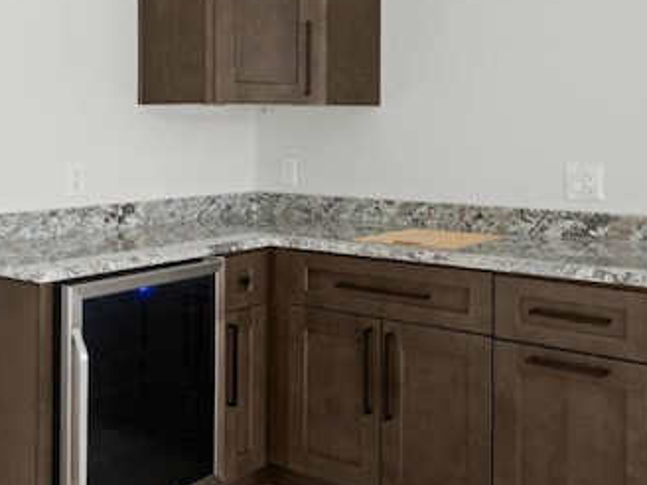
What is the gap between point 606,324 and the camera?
7.70 ft

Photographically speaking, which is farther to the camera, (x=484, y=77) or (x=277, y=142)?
(x=277, y=142)

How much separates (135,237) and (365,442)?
3.27 feet

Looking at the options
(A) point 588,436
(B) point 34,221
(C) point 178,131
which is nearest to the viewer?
(A) point 588,436

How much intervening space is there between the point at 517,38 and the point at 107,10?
4.79ft

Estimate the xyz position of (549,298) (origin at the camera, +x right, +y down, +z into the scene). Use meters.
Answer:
(0.61, 0.15, 2.43)

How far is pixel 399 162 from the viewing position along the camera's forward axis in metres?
3.38

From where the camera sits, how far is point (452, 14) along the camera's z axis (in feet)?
10.4

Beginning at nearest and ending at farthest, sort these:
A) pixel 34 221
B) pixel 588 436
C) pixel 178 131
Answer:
pixel 588 436 → pixel 34 221 → pixel 178 131

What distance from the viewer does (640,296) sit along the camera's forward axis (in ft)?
7.46

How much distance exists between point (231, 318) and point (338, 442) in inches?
20.8

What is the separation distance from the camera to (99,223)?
3126mm

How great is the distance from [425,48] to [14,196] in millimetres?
1547

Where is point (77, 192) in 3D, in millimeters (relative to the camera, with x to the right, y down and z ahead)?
(-853, -176, 3068)

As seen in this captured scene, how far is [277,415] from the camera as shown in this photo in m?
3.04

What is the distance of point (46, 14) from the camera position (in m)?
2.92

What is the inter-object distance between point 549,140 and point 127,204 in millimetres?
1525

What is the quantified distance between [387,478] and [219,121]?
160cm

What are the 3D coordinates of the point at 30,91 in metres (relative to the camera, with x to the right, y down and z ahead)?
(-0.97, -0.50, 2.89)

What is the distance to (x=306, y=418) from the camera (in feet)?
9.77

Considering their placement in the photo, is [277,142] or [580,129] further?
[277,142]

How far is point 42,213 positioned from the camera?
9.64ft

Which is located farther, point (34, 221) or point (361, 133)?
point (361, 133)
